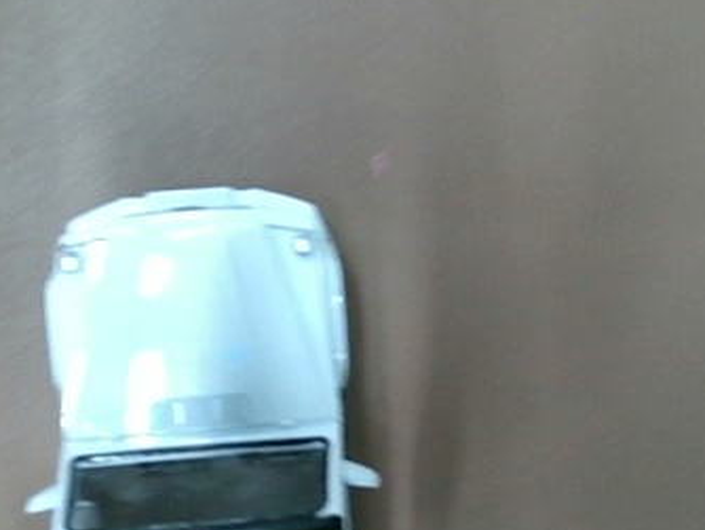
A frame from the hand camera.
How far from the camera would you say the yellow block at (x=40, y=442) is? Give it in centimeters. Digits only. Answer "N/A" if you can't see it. N/A
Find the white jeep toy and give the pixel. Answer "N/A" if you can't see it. (x=199, y=351)
